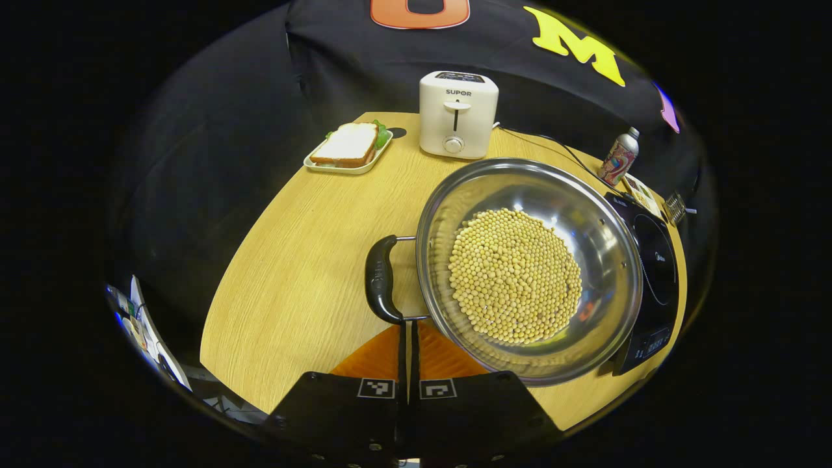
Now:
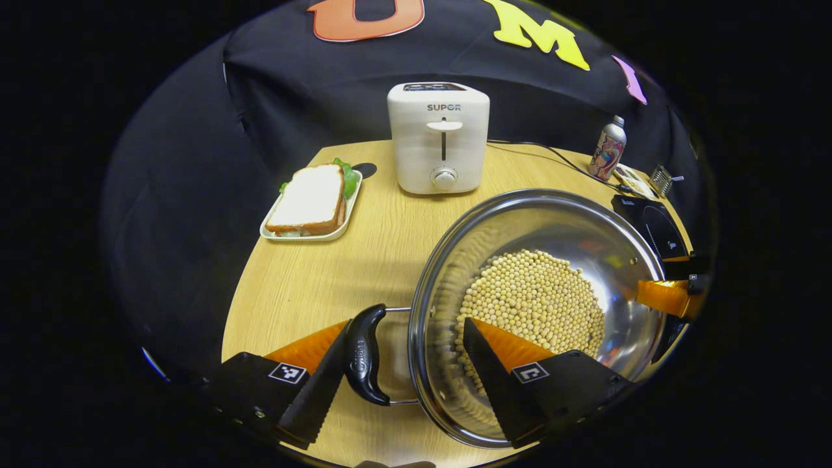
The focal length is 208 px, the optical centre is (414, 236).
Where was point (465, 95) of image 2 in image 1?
[480, 86]
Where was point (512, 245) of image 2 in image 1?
[495, 202]
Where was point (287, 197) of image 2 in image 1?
[331, 140]
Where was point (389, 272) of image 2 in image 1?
[392, 199]
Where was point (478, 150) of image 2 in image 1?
[484, 128]
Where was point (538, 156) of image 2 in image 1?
[551, 150]
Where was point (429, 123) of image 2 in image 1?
[446, 102]
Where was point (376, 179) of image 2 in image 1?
[404, 140]
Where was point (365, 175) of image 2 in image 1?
[395, 136]
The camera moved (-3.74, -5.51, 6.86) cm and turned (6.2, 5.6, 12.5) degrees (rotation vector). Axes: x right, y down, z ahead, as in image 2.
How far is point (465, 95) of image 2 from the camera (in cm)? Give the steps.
Same point in image 1: (480, 86)
Lens distortion: too large to triangulate
Depth by eye ~ 16.8 cm
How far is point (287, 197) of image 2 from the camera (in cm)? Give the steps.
Same point in image 1: (331, 140)
Lens distortion: too large to triangulate
Depth by eye ~ 23.3 cm
